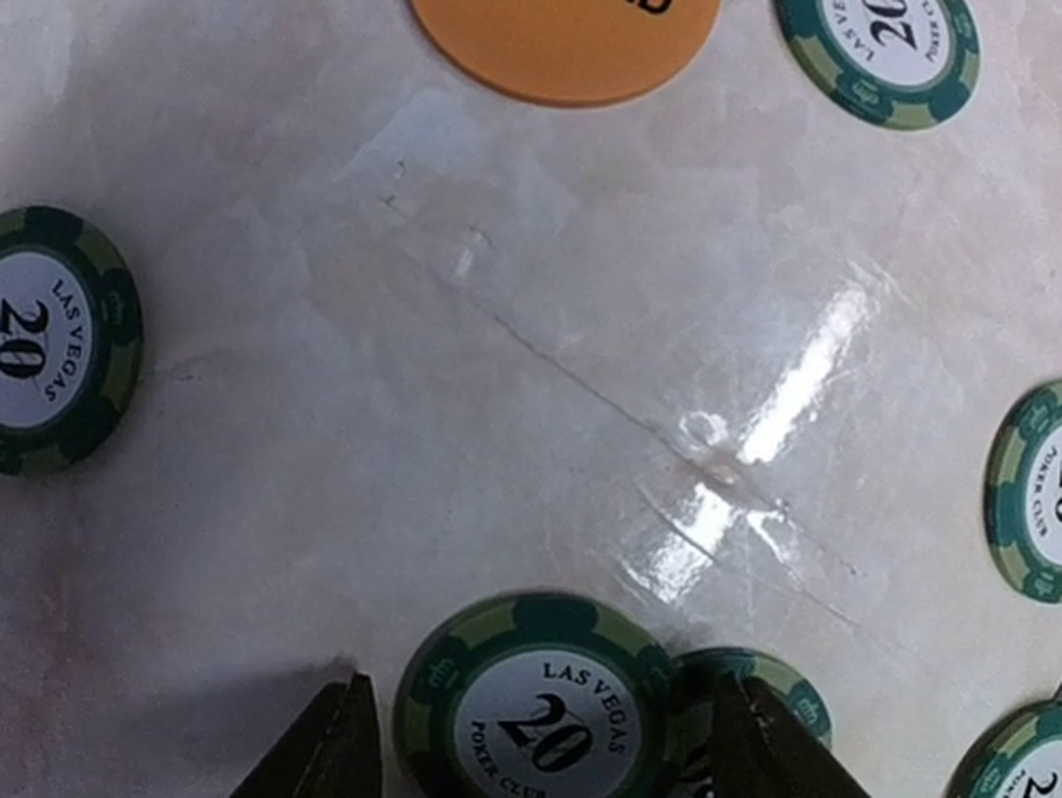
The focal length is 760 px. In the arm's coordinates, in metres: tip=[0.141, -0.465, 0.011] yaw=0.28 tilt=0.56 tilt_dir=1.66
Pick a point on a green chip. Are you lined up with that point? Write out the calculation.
Green chip: at (33, 342)
Spot straight below the gripper: (542, 708)
Gap right in the picture ≈ -0.073 m
Gap up in the picture ≈ 0.052 m
Picture right, in the arm's axes = (cos(yaw), sin(yaw)) = (cos(0.28), sin(0.28)) = (0.961, 0.276)
Picture up, in the arm's axes = (-sin(yaw), cos(yaw)) = (-0.276, 0.961)
Move = gap right * picture right + gap up * picture up = -0.073 * (0.961, 0.276) + 0.052 * (-0.276, 0.961) = (-0.085, 0.030) m
Target = tip + move = (0.141, -0.465) + (-0.085, 0.030) = (0.056, -0.435) m
Length of the move = sqrt((-0.085)^2 + 0.030^2) = 0.090 m
Lined up (within 0.02 m)? 0.090 >= 0.02, so no
